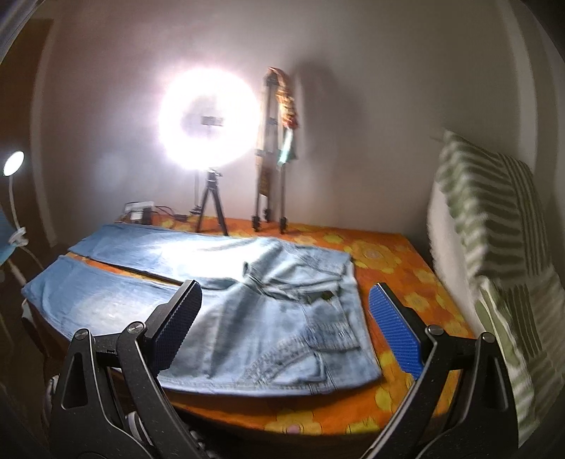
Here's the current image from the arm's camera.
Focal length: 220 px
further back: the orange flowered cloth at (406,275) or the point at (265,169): point at (265,169)
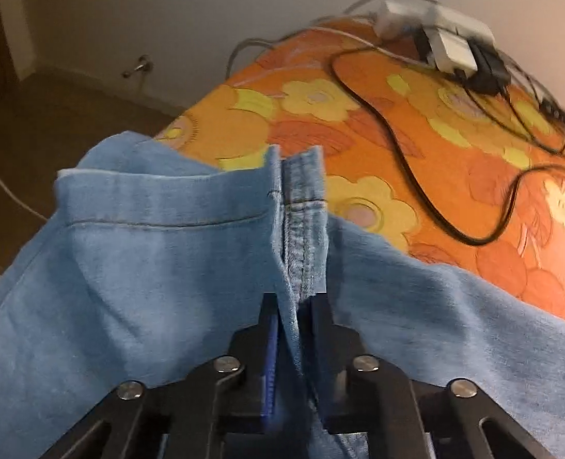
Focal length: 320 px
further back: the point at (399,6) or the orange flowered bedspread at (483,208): point at (399,6)
